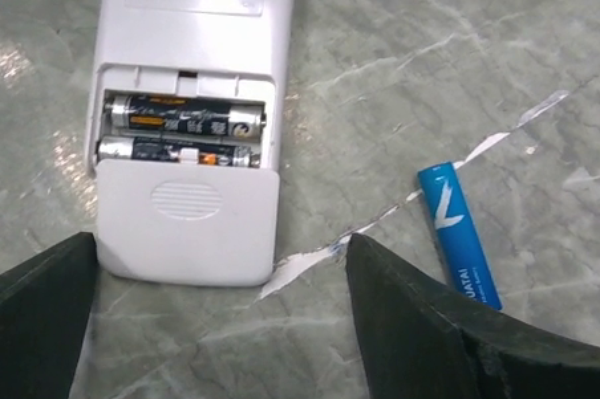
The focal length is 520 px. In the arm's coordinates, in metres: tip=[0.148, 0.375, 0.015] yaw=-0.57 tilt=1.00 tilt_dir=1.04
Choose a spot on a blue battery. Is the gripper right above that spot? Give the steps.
Blue battery: at (457, 235)
Spot straight below the gripper: (219, 247)
Error right in the picture: about 0.065 m
Error up in the picture: about 0.004 m
Picture right, in the arm's axes = (cos(yaw), sin(yaw)) = (cos(-0.57), sin(-0.57)) = (0.842, -0.540)
Picture up, in the arm's axes = (-sin(yaw), cos(yaw)) = (0.540, 0.842)
Move = error right * picture right + error up * picture up = 0.065 * (0.842, -0.540) + 0.004 * (0.540, 0.842) = (0.057, -0.032) m
Goal = tip + move = (0.148, 0.375) + (0.057, -0.032) = (0.205, 0.343) m
Length of the move = sqrt(0.057^2 + (-0.032)^2) = 0.065 m
Lined up (within 0.02 m)? 0.065 >= 0.02, so no
